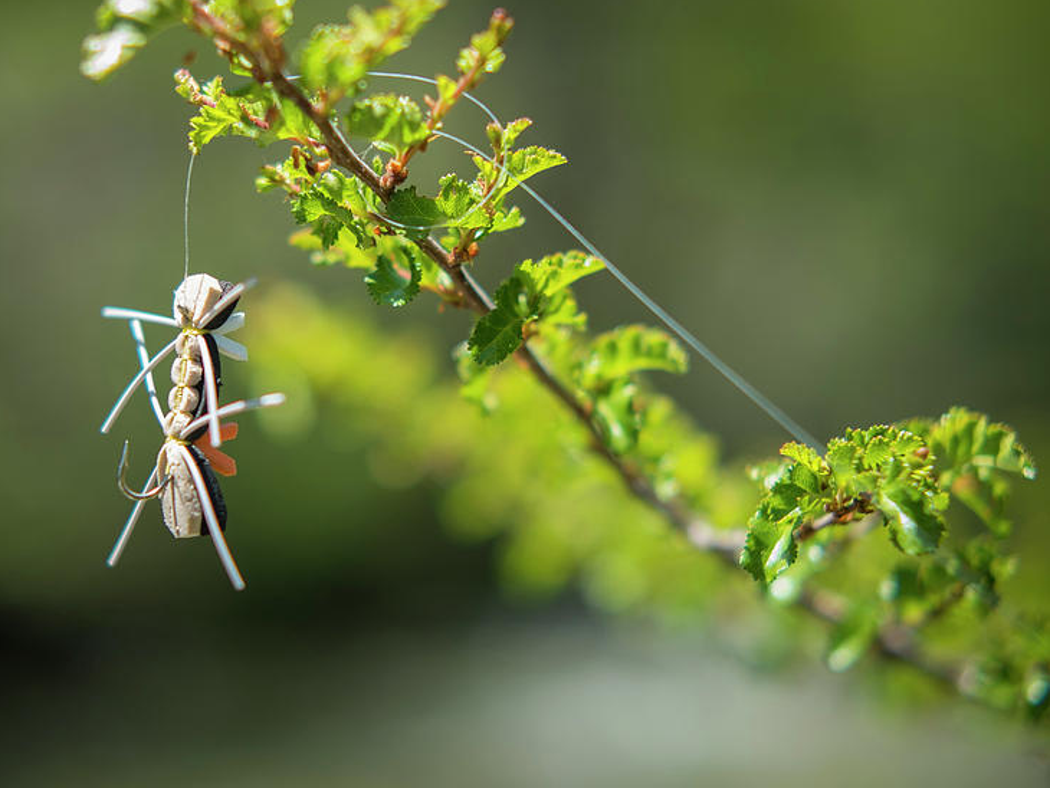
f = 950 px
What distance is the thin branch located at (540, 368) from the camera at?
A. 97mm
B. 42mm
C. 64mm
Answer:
A.
